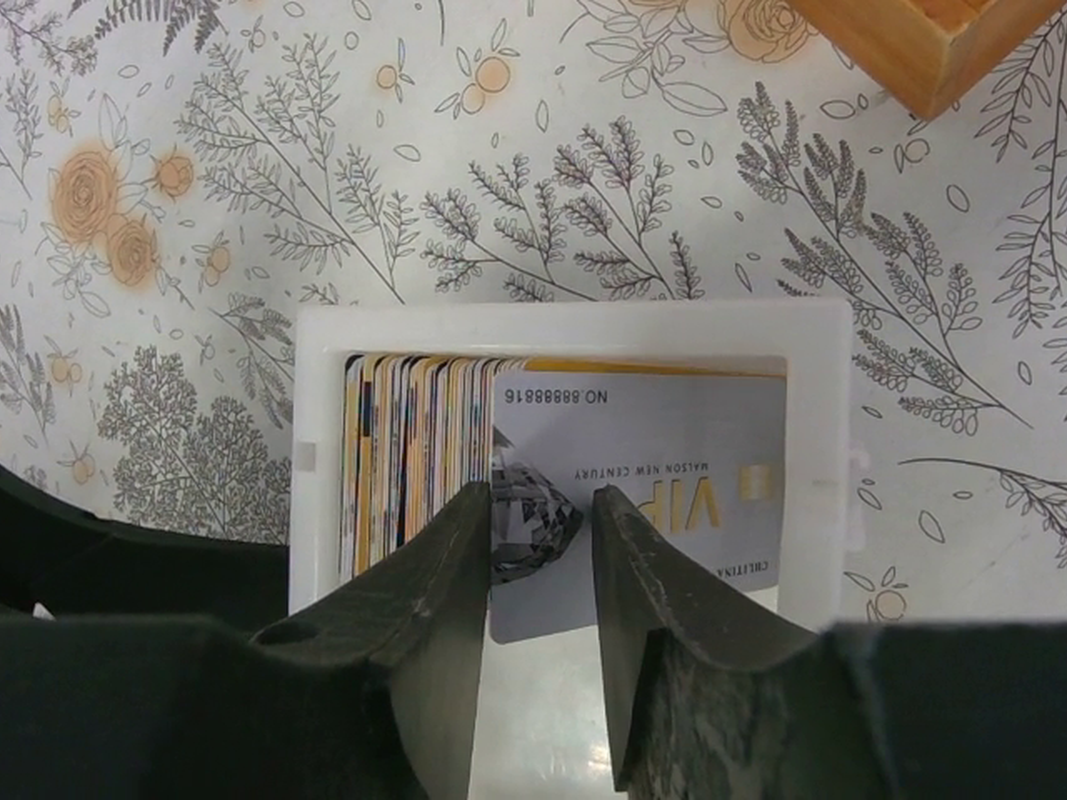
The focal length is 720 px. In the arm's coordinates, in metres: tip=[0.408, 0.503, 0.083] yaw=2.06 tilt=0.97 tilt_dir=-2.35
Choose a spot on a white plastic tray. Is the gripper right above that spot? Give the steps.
White plastic tray: at (541, 725)
Where the gripper would land: (541, 496)
Gap right in the image ≈ -0.033 m
Gap up in the image ≈ -0.080 m
Image right, in the arm's axes = (cos(yaw), sin(yaw)) = (cos(2.06), sin(2.06)) = (-0.470, 0.883)
Image up, in the arm's axes = (-sin(yaw), cos(yaw)) = (-0.883, -0.470)
Move = gap right × image right + gap up × image up = -0.033 × (-0.470, 0.883) + (-0.080) × (-0.883, -0.470) = (0.086, 0.008) m
New position = tip + move = (0.408, 0.503) + (0.086, 0.008) = (0.494, 0.511) m
Length of the move = √(0.086² + 0.008²) = 0.086 m
Lined up (within 0.02 m)? 0.086 ≥ 0.02, so no
